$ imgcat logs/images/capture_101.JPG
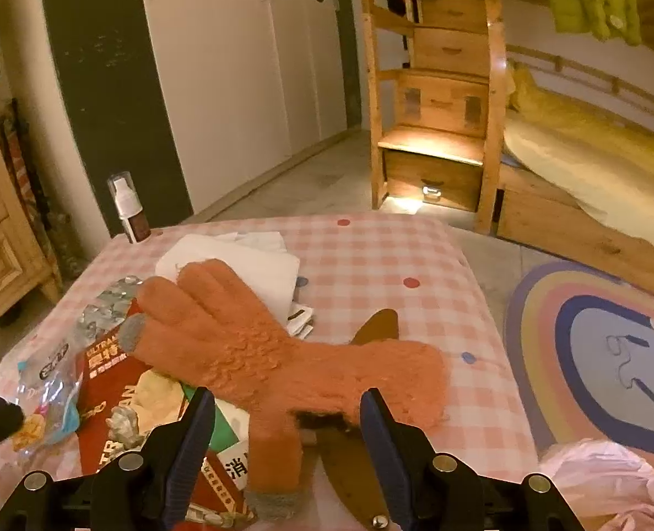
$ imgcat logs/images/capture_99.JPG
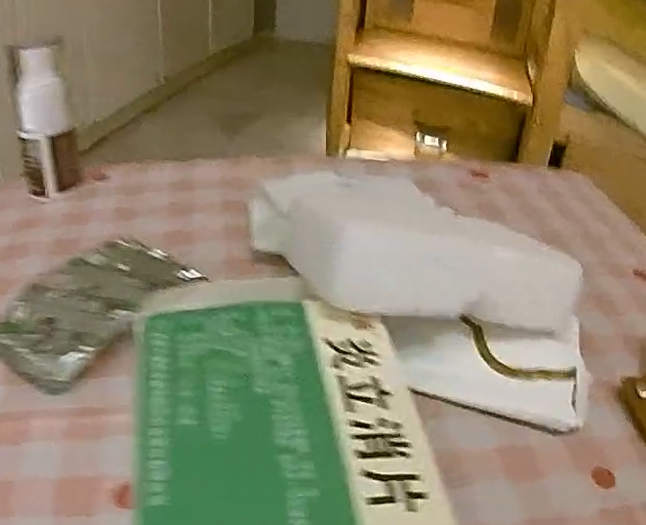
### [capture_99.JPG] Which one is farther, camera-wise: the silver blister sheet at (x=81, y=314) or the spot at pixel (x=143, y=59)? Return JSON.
{"result": "spot at pixel (x=143, y=59)"}

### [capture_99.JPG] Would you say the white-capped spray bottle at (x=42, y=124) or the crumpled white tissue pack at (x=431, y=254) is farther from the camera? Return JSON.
{"result": "white-capped spray bottle"}

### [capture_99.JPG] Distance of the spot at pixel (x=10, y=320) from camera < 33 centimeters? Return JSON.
{"result": true}

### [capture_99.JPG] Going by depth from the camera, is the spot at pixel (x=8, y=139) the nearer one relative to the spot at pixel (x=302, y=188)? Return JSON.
{"result": false}

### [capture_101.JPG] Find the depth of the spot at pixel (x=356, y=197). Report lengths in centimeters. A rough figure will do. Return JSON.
{"result_cm": 150}

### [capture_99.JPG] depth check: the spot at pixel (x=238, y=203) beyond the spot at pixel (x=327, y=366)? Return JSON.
{"result": true}

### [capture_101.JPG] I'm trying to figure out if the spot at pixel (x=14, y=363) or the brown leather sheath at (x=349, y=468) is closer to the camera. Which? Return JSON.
{"result": "brown leather sheath at (x=349, y=468)"}

